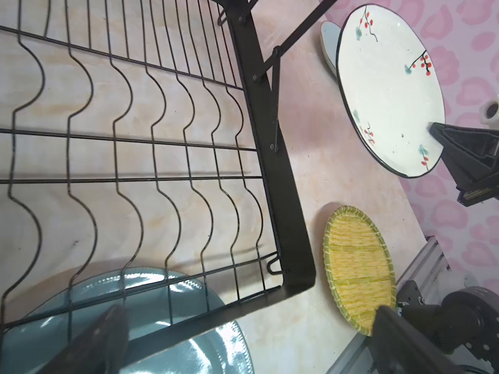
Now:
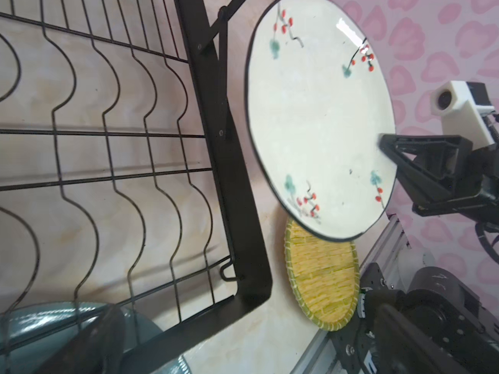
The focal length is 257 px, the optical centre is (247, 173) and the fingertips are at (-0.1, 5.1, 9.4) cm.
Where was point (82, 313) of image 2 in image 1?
[170, 278]
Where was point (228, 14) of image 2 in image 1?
[281, 52]
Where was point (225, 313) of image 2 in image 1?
[272, 297]
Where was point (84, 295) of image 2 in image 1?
[170, 266]
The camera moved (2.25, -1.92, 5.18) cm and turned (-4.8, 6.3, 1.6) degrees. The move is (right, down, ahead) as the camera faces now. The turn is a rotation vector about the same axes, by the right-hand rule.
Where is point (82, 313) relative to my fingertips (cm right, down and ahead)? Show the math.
Match in image 1: (170, 278)
Lens distortion: small
Corrected for the turn = (170, 278) rotated by (4.8, -6.3, -1.6) degrees = (144, 260)
Shift in x = 144 − 82 = 62 px
Pixels from centre = 144 − 247 = -103 px
Depth = (focal length × move right − pixels from centre × move ahead) ÷ shift = (257 × 2.25 − (-103) × 5.18) ÷ 62 = (578.25 − (-533.54)) ÷ 62 = 1111.79 ÷ 62 = 17.9 cm
Right of the camera ≈ -11.5 cm
Down from the camera ≈ 9.1 cm
From the fingertips = (right, down, depth) − fingertips = (-11.5, 9.1, 17.9) − (-0.1, 5.1, 9.4) = (-11.4, 4.0, 8.5) cm
If I closed now, would that point be between the fingertips? no
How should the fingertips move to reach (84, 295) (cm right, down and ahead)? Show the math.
Match in image 1: (170, 266)
Lens distortion: small
Corrected for the turn = (170, 266) rotated by (4.8, -6.3, -1.6) degrees = (143, 248)
Shift in x = 143 − 84 = 59 px
Pixels from centre = 143 − 247 = -104 px
Depth = (focal length × move right − pixels from centre × move ahead) ÷ shift = (257 × 2.25 − (-104) × 5.18) ÷ 59 = (578.25 − (-538.72)) ÷ 59 = 1116.97 ÷ 59 = 18.9 cm
Right of the camera ≈ -11.9 cm
Down from the camera ≈ 8.4 cm
From the fingertips = (right, down, depth) − fingertips = (-11.9, 8.4, 18.9) − (-0.1, 5.1, 9.4) = (-11.8, 3.3, 9.5) cm
If I closed now, would that point be between the fingertips? no
